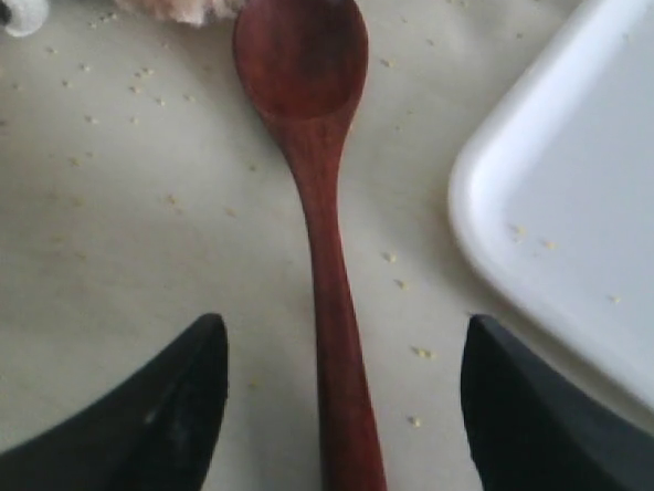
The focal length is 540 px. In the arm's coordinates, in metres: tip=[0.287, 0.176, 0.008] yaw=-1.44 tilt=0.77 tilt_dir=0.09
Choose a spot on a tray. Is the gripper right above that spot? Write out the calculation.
Tray: pixel (578, 187)
Where the gripper would land: (343, 367)
Gap right in the picture ≈ 0.073 m
Gap up in the picture ≈ 0.055 m
Picture right, in the arm's axes = (cos(yaw), sin(yaw)) = (cos(-1.44), sin(-1.44)) = (0.130, -0.991)
Picture up, in the arm's axes = (-sin(yaw), cos(yaw)) = (0.991, 0.130)
Move = gap right · picture right + gap up · picture up = 0.073 · (0.130, -0.991) + 0.055 · (0.991, 0.130) = (0.064, -0.065) m
Target = tip + move = (0.287, 0.176) + (0.064, -0.065) = (0.351, 0.111) m
Length of the move = √(0.064² + (-0.065)²) = 0.091 m
Lined up (within 0.02 m)? 0.091 ≥ 0.02, so no
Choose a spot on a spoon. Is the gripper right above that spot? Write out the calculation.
Spoon: pixel (301, 37)
Where the gripper would land: (343, 367)
Gap right in the picture ≈ -0.015 m
Gap up in the picture ≈ 0.096 m
Picture right, in the arm's axes = (cos(yaw), sin(yaw)) = (cos(-1.44), sin(-1.44)) = (0.130, -0.991)
Picture up, in the arm's axes = (-sin(yaw), cos(yaw)) = (0.991, 0.130)
Move = gap right · picture right + gap up · picture up = -0.015 · (0.130, -0.991) + 0.096 · (0.991, 0.130) = (0.093, 0.027) m
Target = tip + move = (0.287, 0.176) + (0.093, 0.027) = (0.380, 0.203) m
Length of the move = √(0.093² + 0.027²) = 0.097 m
Lined up (within 0.02 m)? 0.097 ≥ 0.02, so no
